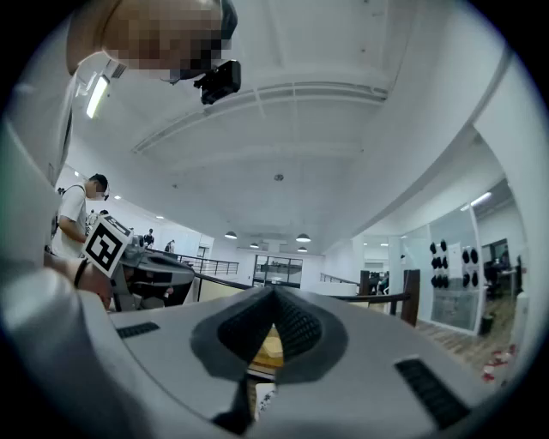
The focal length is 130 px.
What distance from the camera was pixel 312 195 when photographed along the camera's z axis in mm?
3923

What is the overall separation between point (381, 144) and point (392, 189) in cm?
75.9

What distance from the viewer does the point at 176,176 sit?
11.497 ft

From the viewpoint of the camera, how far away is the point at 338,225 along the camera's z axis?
13.330 ft

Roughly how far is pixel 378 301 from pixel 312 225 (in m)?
5.044

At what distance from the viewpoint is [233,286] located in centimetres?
125.2

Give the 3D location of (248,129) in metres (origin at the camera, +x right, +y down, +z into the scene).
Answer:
(-0.537, -1.864, 2.214)

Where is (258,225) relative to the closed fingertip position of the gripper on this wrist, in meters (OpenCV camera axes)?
(-0.823, 0.051, 6.239)

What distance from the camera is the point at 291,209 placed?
15.914ft

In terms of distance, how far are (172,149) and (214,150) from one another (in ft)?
4.200

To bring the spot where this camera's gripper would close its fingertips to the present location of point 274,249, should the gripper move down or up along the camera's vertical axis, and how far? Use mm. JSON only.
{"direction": "down", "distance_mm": 1442}

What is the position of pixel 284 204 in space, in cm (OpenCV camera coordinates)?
(31.8, -66.2, 459.6)

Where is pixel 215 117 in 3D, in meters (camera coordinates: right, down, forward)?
(-1.145, -2.036, 1.951)

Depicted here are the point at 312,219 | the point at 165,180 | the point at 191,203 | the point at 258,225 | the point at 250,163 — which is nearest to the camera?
the point at 250,163

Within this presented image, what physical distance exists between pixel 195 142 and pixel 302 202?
358.3 cm

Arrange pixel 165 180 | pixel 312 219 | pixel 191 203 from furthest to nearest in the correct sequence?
pixel 312 219 → pixel 191 203 → pixel 165 180

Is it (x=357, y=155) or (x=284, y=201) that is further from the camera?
(x=284, y=201)

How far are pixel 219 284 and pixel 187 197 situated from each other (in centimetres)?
409.4

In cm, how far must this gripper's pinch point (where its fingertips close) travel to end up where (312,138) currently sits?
288.7

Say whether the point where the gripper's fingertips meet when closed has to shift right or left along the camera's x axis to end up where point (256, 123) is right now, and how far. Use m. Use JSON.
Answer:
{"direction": "left", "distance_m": 0.345}

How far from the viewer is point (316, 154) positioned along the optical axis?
2.520 metres

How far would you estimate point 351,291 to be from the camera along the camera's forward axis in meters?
2.316

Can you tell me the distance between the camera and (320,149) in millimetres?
2424

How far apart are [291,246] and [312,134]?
6167mm

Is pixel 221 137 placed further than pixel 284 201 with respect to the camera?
No

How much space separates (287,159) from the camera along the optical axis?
9.100ft

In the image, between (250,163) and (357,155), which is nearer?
(357,155)
